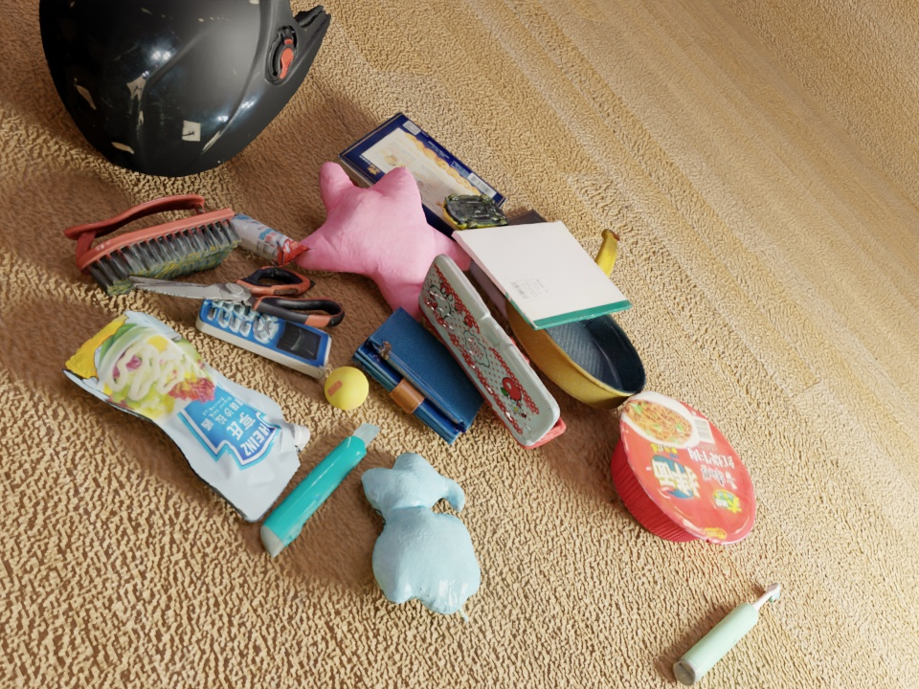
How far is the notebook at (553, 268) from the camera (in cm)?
102.3
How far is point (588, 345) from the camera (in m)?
1.062
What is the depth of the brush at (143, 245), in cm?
77.9
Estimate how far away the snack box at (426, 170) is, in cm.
108.1
